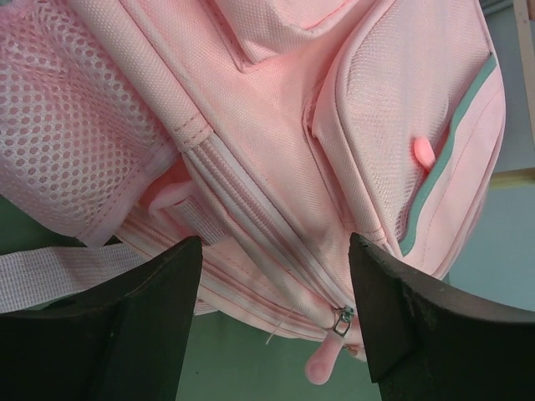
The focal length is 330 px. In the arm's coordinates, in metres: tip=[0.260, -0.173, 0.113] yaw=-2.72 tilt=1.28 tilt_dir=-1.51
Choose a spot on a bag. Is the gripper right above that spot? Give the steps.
Bag: pixel (266, 129)
Going straight down, the gripper lands at: (269, 242)
Offset right in the picture ≈ -0.029 m
Offset up in the picture ≈ 0.037 m
Picture right, in the arm's axes = (cos(yaw), sin(yaw)) = (cos(-2.72), sin(-2.72)) = (-0.912, -0.409)
Picture up, in the arm's axes = (-sin(yaw), cos(yaw)) = (0.409, -0.912)
Move = offset right · picture right + offset up · picture up = -0.029 · (-0.912, -0.409) + 0.037 · (0.409, -0.912) = (0.042, -0.022) m
New position = tip + move = (0.260, -0.173) + (0.042, -0.022) = (0.302, -0.195) m
Distance to move = √(0.042² + (-0.022)²) = 0.047 m
Lined up (within 0.02 m)? 0.047 ≥ 0.02, so no
